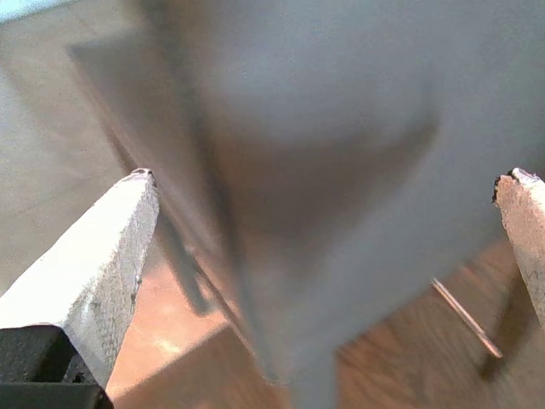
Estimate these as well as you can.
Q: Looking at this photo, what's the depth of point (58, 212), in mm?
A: 1089 mm
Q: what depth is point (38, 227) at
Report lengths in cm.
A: 105.9 cm
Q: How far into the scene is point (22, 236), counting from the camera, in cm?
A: 104.1 cm
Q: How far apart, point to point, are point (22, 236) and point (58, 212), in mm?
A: 98 mm
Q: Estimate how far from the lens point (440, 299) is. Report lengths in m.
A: 0.844 m
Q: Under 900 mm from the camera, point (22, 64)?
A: No
